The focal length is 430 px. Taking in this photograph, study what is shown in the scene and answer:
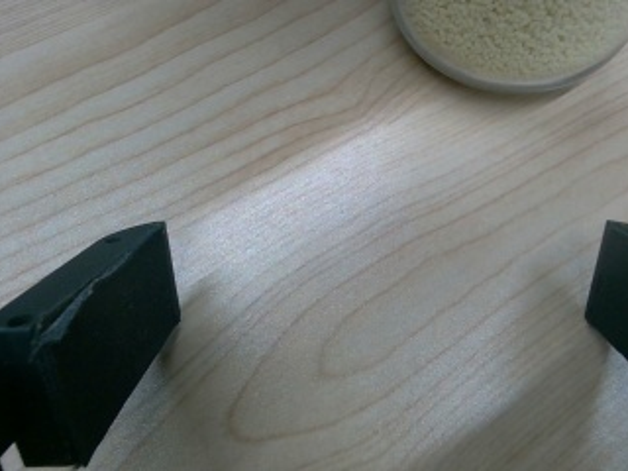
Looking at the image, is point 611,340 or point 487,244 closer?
point 611,340

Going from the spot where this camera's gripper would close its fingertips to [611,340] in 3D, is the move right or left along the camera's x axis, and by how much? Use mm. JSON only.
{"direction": "right", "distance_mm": 48}

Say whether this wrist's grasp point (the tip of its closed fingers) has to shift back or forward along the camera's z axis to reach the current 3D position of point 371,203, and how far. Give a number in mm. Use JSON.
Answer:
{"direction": "forward", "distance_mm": 35}

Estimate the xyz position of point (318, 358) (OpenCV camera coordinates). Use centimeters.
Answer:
(0.2, 3.6, 12.6)

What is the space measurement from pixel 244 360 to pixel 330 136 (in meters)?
0.084

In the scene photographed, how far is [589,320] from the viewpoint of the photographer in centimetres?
12.0

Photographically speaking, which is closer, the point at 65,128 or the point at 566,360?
the point at 566,360

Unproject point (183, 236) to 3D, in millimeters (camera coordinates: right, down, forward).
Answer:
(-43, 0, 144)

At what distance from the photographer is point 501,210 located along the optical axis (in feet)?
0.465

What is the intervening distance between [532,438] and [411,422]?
0.034m

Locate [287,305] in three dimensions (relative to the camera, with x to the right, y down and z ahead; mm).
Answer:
(-8, 21, 133)

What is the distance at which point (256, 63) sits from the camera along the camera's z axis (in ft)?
0.566

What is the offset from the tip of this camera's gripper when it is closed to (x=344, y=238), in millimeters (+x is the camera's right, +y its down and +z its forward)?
(-9, -1, 30)

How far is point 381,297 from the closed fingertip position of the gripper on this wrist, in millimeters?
28

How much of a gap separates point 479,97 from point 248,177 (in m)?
0.095

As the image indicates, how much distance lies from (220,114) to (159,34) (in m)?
0.050

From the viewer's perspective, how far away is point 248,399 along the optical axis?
0.122 meters

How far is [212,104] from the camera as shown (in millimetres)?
165

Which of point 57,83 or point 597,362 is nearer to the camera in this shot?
point 597,362

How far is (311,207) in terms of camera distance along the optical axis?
5.75 inches

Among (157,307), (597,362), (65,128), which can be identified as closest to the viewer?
(157,307)

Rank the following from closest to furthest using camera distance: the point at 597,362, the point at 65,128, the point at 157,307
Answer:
1. the point at 157,307
2. the point at 597,362
3. the point at 65,128

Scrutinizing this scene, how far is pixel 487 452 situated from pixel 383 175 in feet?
0.301

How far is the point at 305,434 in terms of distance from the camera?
117 millimetres

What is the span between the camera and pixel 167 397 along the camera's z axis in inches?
4.87

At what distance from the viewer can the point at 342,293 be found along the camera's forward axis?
13.3 cm

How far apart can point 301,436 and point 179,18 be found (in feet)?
0.556
